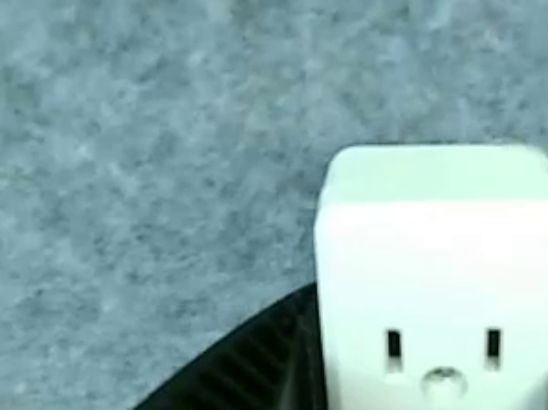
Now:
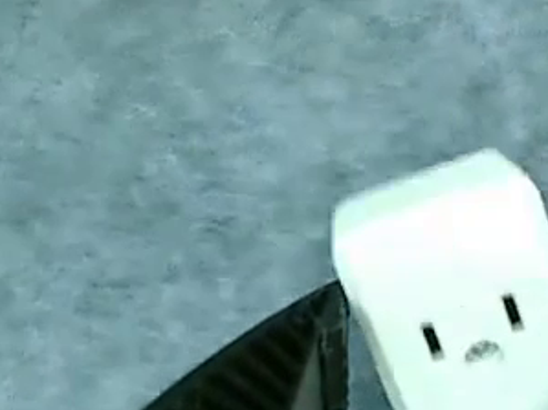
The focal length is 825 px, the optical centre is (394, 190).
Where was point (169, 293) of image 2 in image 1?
out of view
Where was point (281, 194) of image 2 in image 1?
out of view
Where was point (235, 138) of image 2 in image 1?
out of view
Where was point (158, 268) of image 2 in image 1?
out of view
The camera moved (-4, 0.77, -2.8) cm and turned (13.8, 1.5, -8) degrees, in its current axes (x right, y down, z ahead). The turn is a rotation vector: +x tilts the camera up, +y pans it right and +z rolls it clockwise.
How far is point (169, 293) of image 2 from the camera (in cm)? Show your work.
Match in image 1: out of view, so can't triangulate
Depth by eye ≈ 13.8 cm
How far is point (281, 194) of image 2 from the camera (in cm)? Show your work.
Match in image 1: out of view, so can't triangulate
Depth by eye ≈ 13.2 cm
